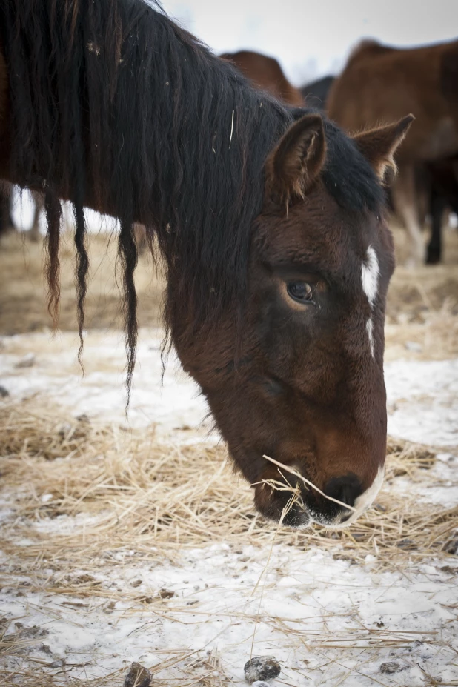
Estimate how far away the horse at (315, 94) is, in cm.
1496.6
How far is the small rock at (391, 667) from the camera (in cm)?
327.4
